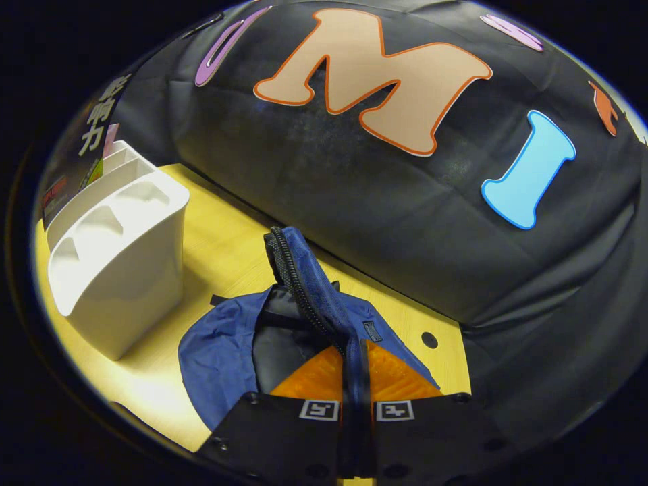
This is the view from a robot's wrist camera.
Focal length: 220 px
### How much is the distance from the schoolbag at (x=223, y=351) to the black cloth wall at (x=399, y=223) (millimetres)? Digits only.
391

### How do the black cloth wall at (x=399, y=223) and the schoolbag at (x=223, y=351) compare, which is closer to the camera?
schoolbag

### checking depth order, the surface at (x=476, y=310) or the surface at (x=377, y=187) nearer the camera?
surface at (x=377, y=187)

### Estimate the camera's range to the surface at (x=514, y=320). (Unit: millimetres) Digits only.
407

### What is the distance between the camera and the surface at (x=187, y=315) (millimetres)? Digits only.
261

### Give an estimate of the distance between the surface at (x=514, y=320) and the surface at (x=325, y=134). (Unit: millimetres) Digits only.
731

